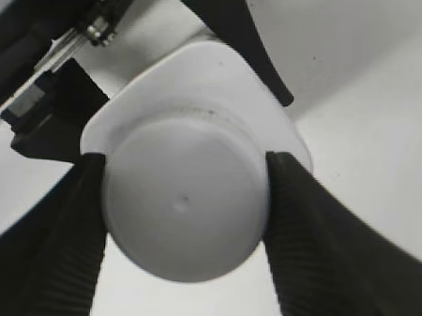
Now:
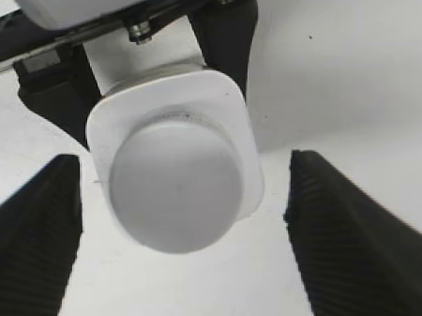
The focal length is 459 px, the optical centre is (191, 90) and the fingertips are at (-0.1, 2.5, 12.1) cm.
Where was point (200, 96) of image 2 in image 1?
[189, 78]
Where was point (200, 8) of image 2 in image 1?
out of view
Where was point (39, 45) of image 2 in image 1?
[22, 82]
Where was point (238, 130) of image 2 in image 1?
[247, 103]
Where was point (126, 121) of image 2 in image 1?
[115, 137]
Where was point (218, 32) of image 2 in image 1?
out of view
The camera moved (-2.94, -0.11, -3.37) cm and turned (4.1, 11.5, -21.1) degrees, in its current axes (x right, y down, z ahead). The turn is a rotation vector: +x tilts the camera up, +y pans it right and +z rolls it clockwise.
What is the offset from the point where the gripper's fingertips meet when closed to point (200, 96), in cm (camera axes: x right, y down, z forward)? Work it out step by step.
Match in image 1: (189, 78)
Lens distortion: small
Without the rotation = (189, 78) rotated by (-4.1, -11.5, 21.1) degrees = (96, 93)
Parallax in x = 96 - 200 = -104 px
Pixels from centre = 96 - 191 = -95 px
Depth = (focal length * move right - pixels from centre * move ahead) / parallax = (459 * (-2.94) - (-95) * (-3.37)) / (-104) = (-1349.46 - 320.15) / (-104) = -1669.61 / (-104) = 16.1 cm
Right of the camera = (x - centre x) * depth / focal length = (200 - 191) * 16.1 / 459 = 0.3 cm
Down from the camera = (y - centre y) * depth / focal length = (96 - 90) * 16.1 / 459 = 0.2 cm
From the fingertips = (right, down, depth) - fingertips = (0.3, 0.2, 16.1) - (-0.1, 2.5, 12.1) = (0.4, -2.3, 4.0) cm
If I closed now, would that point be between the fingertips? no
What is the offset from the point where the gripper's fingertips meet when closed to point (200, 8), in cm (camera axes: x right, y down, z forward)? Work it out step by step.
Match in image 1: out of view, so can't triangulate
Estimated depth: about 18.0 cm
Right of the camera = (x - centre x) * depth / focal length = (200 - 191) * 18.0 / 459 = 0.4 cm
Down from the camera = (y - centre y) * depth / focal length = (8 - 90) * 18.0 / 459 = -3.2 cm
From the fingertips = (right, down, depth) - fingertips = (0.4, -3.2, 18.0) - (-0.1, 2.5, 12.1) = (0.5, -5.7, 5.9) cm
If I closed now, would that point be between the fingertips? no
